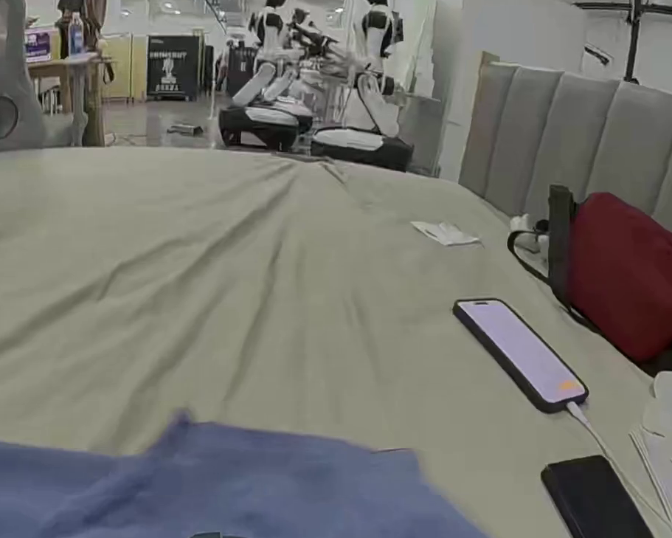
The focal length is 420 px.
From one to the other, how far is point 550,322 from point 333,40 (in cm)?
263.8

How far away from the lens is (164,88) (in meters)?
5.844

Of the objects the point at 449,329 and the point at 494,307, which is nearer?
the point at 449,329

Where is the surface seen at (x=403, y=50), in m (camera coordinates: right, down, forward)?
(0.637, -1.826, 3.296)

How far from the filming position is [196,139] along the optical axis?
3.668 meters

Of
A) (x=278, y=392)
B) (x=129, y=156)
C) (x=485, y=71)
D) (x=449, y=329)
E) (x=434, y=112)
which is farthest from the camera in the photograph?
(x=434, y=112)

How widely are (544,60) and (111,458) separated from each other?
11.414 ft

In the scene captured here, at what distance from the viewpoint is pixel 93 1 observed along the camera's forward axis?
6.797ft

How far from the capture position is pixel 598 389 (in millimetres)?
382

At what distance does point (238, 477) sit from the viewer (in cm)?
20.5

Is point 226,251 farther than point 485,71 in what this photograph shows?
No

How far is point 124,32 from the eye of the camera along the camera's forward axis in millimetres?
5504

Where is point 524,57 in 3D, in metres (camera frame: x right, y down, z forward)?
(1.423, -1.557, 2.725)

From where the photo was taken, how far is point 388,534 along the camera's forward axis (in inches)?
7.40

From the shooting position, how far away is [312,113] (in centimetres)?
407.9

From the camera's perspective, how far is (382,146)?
9.418 ft

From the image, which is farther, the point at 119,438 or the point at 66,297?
the point at 66,297

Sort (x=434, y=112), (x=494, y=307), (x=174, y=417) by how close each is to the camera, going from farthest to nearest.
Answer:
(x=434, y=112), (x=494, y=307), (x=174, y=417)

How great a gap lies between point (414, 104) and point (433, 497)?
368.4cm

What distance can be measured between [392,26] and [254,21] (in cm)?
134.5

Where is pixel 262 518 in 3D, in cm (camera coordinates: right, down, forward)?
(-3.3, 12.6, 18.6)

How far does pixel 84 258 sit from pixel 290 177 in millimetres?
503

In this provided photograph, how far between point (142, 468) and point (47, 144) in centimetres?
126.5
